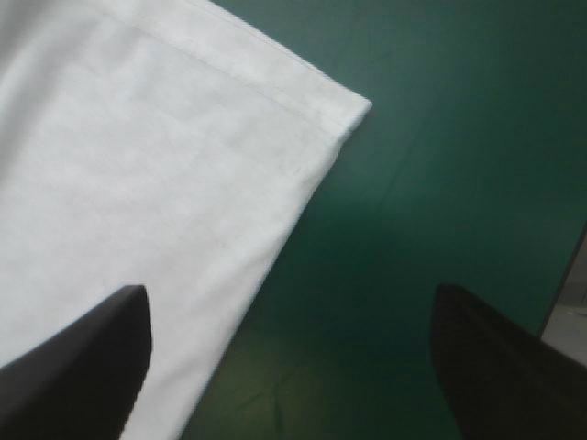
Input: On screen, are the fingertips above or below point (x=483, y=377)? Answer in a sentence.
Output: In the shot, the fingertips are above point (x=483, y=377).
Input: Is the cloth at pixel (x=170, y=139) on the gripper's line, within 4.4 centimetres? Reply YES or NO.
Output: NO.
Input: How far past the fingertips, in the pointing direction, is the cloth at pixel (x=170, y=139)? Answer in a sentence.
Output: Moving straight along its axis, the tool tip reaches the level of the cloth at pixel (x=170, y=139) after 0.112 metres.
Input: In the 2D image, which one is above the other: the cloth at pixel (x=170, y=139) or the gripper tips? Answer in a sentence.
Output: In the 2D image, the cloth at pixel (x=170, y=139) is above the gripper tips.
